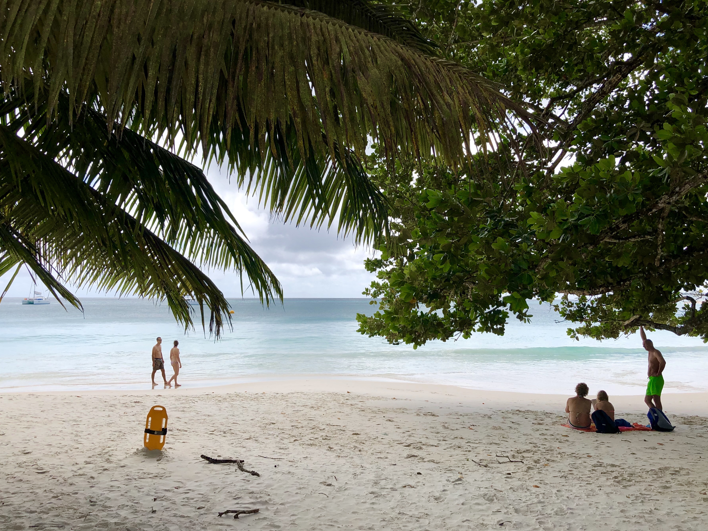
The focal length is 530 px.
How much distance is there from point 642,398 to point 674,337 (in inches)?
1116

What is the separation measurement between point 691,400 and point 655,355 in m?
6.06

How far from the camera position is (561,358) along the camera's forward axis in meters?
27.6

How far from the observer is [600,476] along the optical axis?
566 cm

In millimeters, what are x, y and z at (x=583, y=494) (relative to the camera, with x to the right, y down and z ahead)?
(2183, 2178, 5042)

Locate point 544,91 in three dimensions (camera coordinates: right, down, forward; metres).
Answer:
(2.03, -1.86, 5.58)

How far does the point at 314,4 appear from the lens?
2.71 meters

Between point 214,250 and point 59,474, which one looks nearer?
point 214,250

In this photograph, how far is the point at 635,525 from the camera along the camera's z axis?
4.27 m

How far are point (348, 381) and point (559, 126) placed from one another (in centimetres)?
1344

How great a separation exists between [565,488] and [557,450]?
78.0 inches

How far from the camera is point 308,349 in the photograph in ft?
106

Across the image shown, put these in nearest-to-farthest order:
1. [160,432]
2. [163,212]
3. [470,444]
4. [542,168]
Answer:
[163,212], [542,168], [160,432], [470,444]

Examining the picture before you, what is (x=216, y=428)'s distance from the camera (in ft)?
26.9

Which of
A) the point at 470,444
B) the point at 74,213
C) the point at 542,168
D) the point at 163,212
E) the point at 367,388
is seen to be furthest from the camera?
the point at 367,388

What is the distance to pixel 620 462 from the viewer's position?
20.8 ft

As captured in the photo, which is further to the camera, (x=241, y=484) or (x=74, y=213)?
(x=241, y=484)

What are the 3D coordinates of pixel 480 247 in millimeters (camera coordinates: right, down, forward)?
(861, -122, 3597)

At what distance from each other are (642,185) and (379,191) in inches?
78.8

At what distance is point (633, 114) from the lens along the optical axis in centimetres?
452

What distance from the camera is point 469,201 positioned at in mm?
3781

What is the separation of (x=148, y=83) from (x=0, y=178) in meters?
2.31

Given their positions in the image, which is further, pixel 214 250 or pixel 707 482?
pixel 707 482
